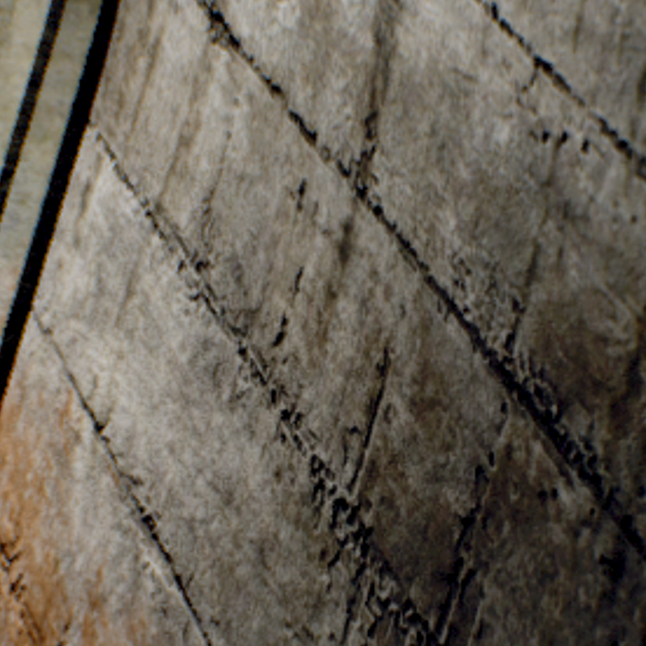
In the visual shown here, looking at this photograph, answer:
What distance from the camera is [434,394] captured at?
927mm

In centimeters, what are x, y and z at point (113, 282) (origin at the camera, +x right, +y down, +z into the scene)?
(-33, -6, 125)

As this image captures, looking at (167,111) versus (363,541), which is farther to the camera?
(167,111)

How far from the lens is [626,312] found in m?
0.80

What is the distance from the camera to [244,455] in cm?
105

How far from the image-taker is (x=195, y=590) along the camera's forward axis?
1028mm

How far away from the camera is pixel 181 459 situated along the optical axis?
1.10 meters

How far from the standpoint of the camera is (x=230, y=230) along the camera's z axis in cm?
116

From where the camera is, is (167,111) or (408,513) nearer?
(408,513)

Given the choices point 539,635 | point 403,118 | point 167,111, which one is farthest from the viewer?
point 167,111

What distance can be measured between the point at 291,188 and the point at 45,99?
1.73 feet

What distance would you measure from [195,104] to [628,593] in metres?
0.95

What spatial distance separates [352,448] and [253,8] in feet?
2.22

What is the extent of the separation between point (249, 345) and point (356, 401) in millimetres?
198

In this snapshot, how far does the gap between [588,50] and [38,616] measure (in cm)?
109

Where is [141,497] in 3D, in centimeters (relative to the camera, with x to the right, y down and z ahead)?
(-27, 27, 111)

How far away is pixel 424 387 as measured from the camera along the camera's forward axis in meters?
0.94

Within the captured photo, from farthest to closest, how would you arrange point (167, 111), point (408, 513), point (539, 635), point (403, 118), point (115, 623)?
point (167, 111)
point (115, 623)
point (403, 118)
point (408, 513)
point (539, 635)

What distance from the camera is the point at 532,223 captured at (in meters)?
0.88

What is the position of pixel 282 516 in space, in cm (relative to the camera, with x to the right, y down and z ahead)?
(-5, 27, 99)

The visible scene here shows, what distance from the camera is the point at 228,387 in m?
1.09

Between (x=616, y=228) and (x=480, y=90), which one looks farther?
(x=480, y=90)

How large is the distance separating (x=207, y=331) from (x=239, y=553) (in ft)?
1.09
